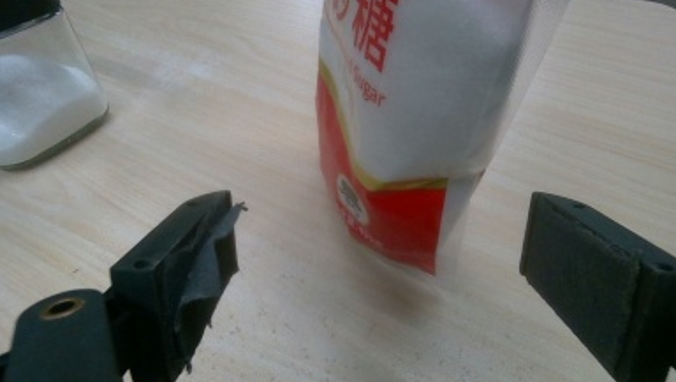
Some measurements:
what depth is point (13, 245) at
Roughly 0.180 meters.
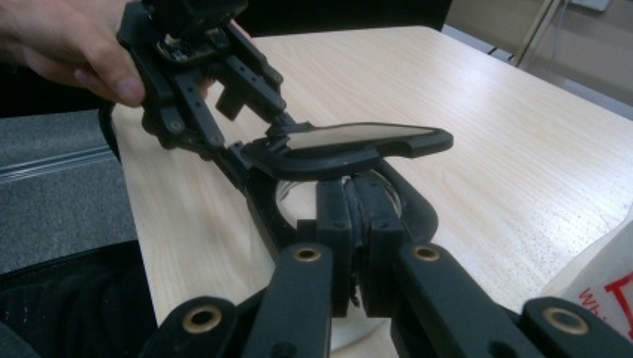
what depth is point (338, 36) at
Roughly 0.548 meters.
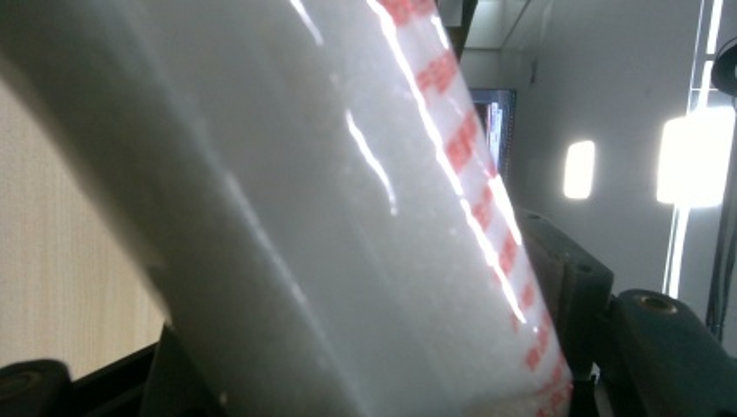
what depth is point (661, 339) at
Roughly 0.067 meters.
